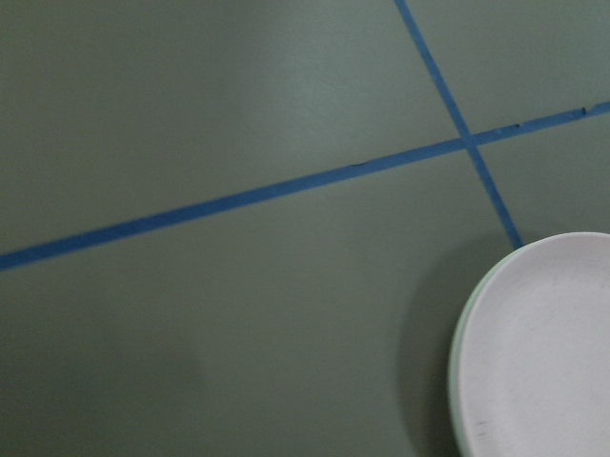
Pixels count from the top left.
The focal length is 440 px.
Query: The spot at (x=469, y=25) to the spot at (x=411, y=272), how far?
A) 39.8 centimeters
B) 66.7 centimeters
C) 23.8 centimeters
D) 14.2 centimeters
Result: C
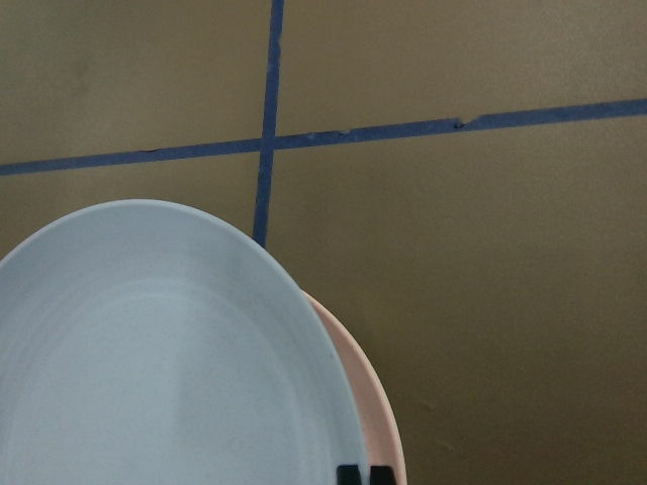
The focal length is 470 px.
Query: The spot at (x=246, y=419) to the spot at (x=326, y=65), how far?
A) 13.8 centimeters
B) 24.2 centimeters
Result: B
